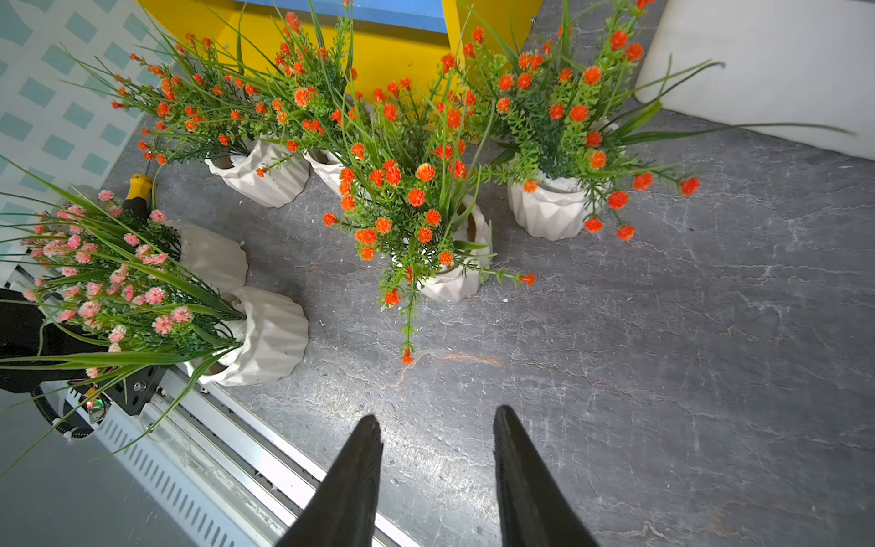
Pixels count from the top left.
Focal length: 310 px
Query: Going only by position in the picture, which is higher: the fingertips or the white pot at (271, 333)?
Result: The white pot at (271, 333)
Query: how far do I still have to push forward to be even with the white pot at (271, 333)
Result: 6.9 inches
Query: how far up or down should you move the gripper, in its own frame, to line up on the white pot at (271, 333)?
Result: Down: 4.0 inches
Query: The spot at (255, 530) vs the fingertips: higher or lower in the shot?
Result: Lower
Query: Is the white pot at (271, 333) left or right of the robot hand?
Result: Left
